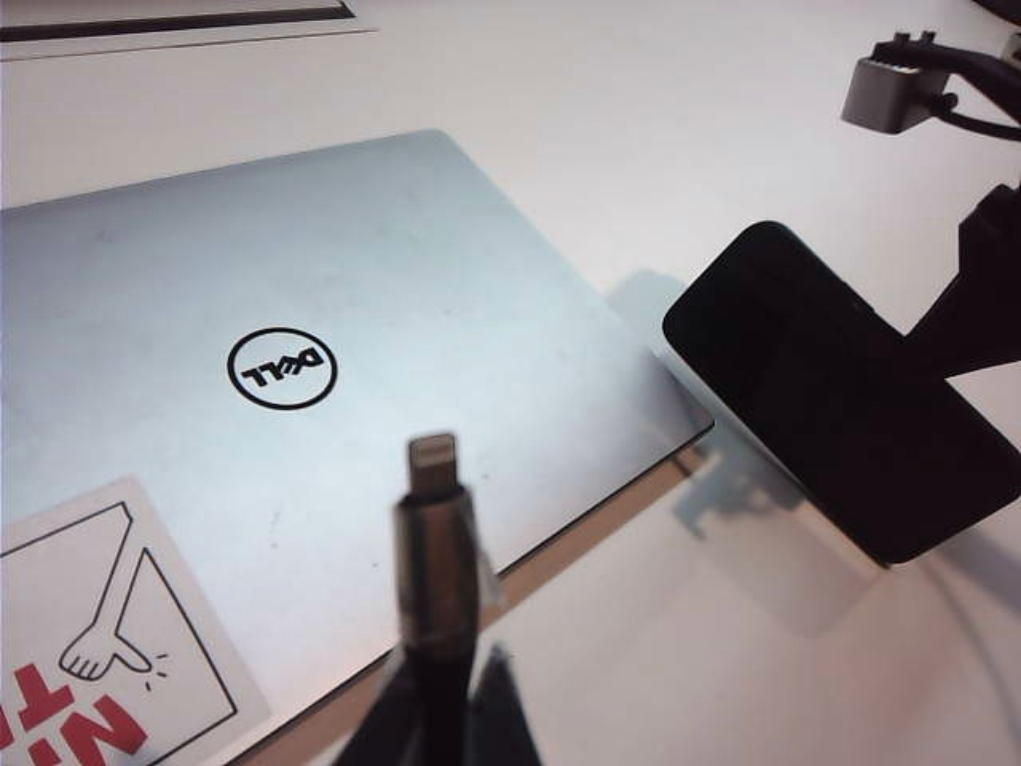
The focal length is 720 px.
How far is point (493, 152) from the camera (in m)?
0.450
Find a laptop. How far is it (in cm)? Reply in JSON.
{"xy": [241, 399], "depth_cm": 26.8}
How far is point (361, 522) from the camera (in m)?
0.254
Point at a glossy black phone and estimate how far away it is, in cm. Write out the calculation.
Position in the image: (836, 390)
Opposite edges: (707, 268), (965, 527)
Size in pixels = sqrt((965 - 707)^2 + (527 - 268)^2) = 366 px
Actual size ≈ 15.9 cm
Distance from the camera = focal length * actual size / size in pixels = 720 * 15.9 / 366 = 31.3 cm
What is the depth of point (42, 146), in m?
0.337
